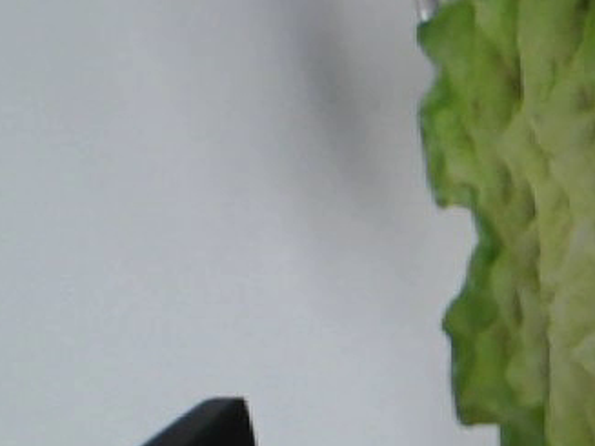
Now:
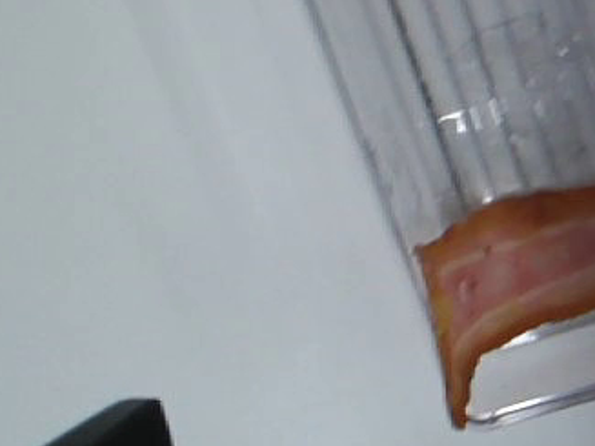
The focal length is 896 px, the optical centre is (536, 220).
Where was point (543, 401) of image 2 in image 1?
out of view
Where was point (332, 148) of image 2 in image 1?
hidden
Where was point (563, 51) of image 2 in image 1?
out of view
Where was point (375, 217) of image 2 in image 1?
out of view
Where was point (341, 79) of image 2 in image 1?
hidden
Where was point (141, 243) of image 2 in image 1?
out of view
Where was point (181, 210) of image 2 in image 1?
out of view
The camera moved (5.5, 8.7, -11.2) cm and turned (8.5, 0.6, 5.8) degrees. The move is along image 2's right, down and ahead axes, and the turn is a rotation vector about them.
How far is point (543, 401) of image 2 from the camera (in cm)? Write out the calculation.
Same point in image 1: out of view, so can't triangulate
Depth ≈ 30.8 cm
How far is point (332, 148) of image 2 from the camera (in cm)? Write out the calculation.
Same point in image 1: hidden, so can't triangulate
Depth ≈ 29.3 cm
